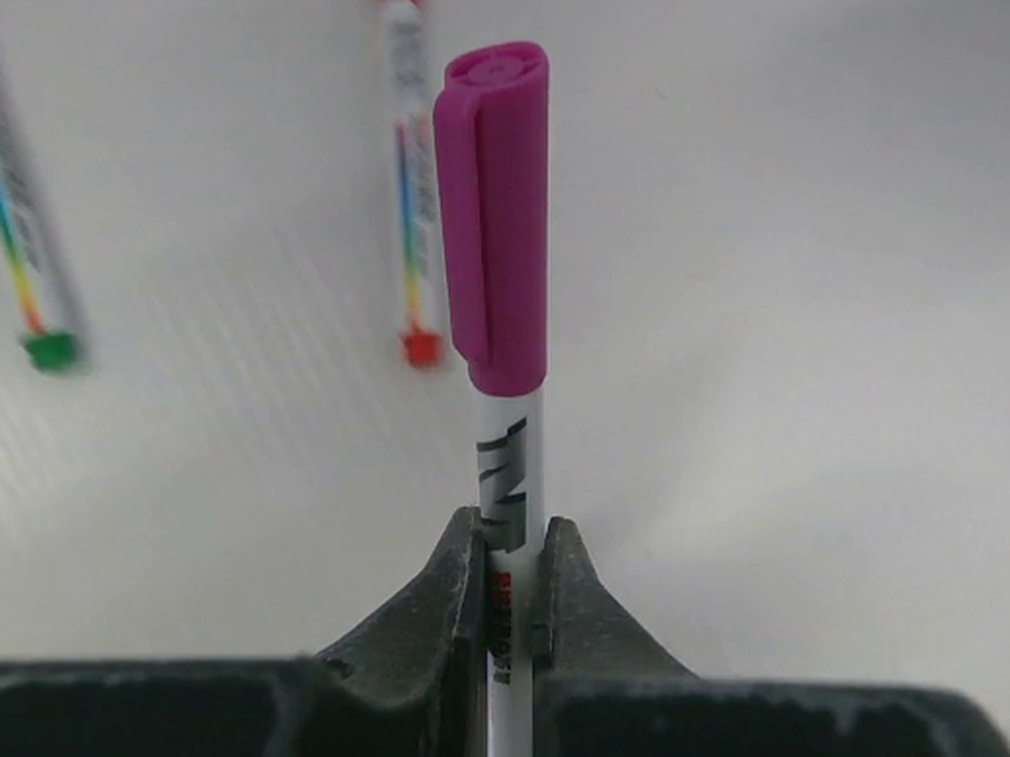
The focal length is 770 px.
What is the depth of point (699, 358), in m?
0.23
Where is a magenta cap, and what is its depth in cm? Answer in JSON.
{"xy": [492, 100], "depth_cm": 7.9}
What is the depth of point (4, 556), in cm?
17.5
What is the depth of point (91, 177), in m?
0.19
